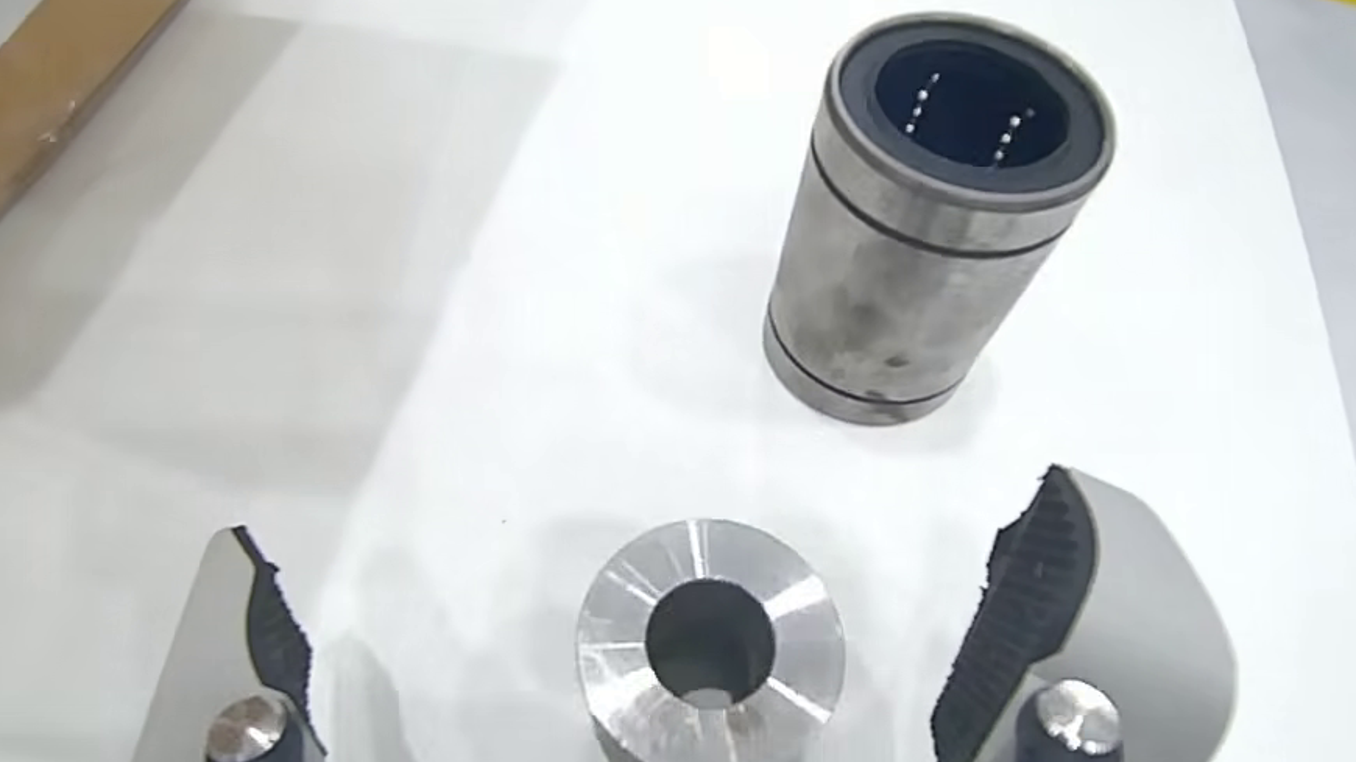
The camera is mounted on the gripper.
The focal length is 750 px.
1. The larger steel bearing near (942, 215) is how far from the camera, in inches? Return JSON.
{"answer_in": 4.7}
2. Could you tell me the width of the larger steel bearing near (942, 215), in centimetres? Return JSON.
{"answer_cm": 4.8}
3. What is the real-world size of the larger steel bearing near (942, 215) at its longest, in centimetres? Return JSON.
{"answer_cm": 8.4}
